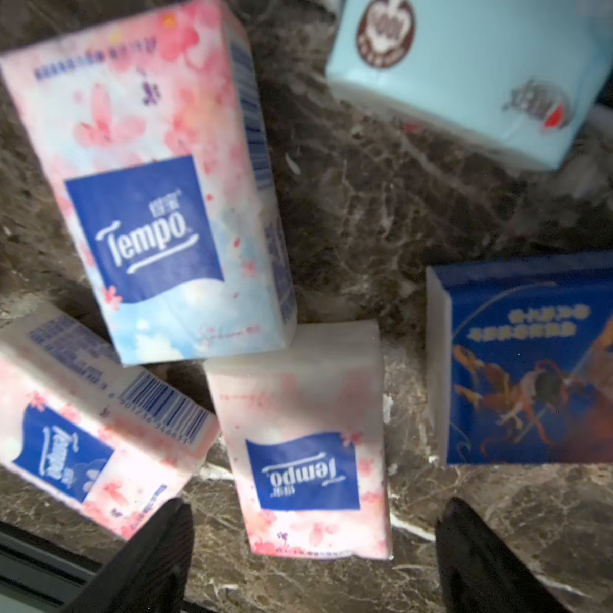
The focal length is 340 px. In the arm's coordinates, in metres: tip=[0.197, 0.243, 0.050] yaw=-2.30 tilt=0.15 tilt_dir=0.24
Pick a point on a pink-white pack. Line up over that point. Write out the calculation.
Pink-white pack: pixel (301, 440)
Going straight down, the gripper lands at: (316, 471)
Offset right in the picture ≈ -0.005 m
Offset up in the picture ≈ 0.010 m
Picture right, in the arm's axes = (cos(yaw), sin(yaw)) = (cos(-2.30), sin(-2.30)) = (-0.666, -0.746)
Picture up, in the arm's axes = (-sin(yaw), cos(yaw)) = (0.746, -0.666)
Move = offset right × picture right + offset up × picture up = -0.005 × (-0.666, -0.746) + 0.010 × (0.746, -0.666) = (0.011, -0.003) m
Goal = tip + move = (0.197, 0.243) + (0.011, -0.003) = (0.208, 0.240) m
Distance to move = √(0.011² + (-0.003)²) = 0.011 m
Lined up before moving (within 0.02 m)? 0.011 < 0.02, so yes
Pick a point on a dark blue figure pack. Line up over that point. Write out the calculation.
Dark blue figure pack: pixel (609, 360)
Going straight down, the gripper lands at: (316, 471)
Offset right in the picture ≈ 0.070 m
Offset up in the picture ≈ 0.041 m
Picture right, in the arm's axes = (cos(yaw), sin(yaw)) = (cos(-2.30), sin(-2.30)) = (-0.666, -0.746)
Picture up, in the arm's axes = (-sin(yaw), cos(yaw)) = (0.746, -0.666)
Move = offset right × picture right + offset up × picture up = 0.070 × (-0.666, -0.746) + 0.041 × (0.746, -0.666) = (-0.016, -0.080) m
Goal = tip + move = (0.197, 0.243) + (-0.016, -0.080) = (0.181, 0.163) m
Distance to move = √((-0.016)² + (-0.080)²) = 0.082 m
Lined up before moving (within 0.02 m)? 0.082 ≥ 0.02, so no
